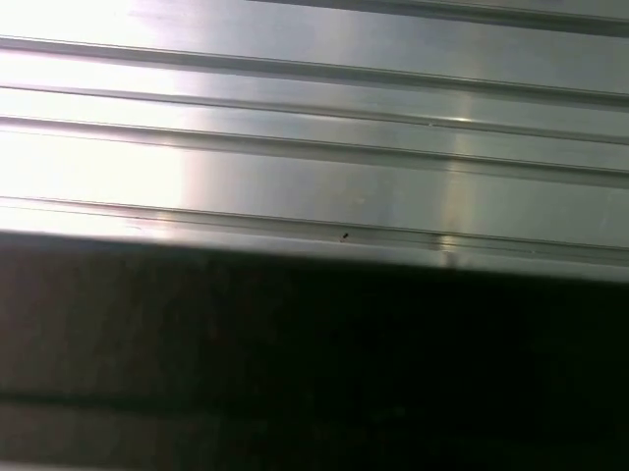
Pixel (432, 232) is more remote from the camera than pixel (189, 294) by 2.6 cm.
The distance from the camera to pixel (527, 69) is 19.1 cm.
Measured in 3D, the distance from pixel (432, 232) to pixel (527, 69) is 9.3 cm.
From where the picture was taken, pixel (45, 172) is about 19.3 cm away.
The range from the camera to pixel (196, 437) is 16.2 cm.
